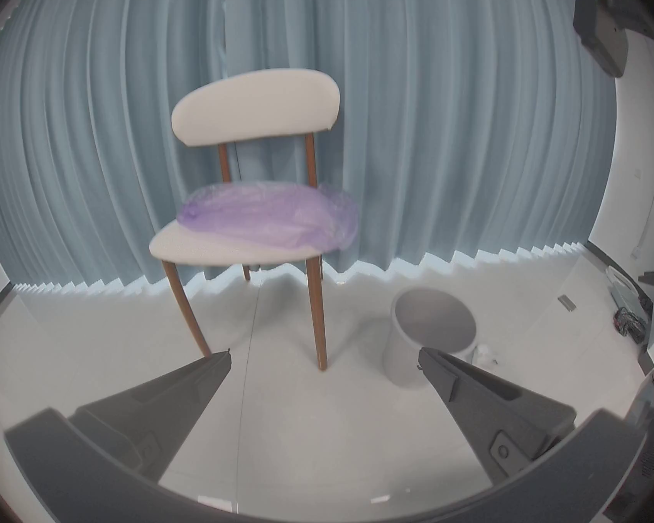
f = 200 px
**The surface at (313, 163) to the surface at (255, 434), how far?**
789 millimetres

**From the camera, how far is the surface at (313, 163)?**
582 millimetres

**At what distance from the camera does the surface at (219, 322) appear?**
694 millimetres

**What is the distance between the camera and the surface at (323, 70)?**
473 millimetres

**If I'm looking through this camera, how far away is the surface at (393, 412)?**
463 millimetres

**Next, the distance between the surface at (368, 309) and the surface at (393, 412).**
386 millimetres

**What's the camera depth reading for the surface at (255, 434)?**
403 millimetres

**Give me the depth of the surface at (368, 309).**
775 millimetres

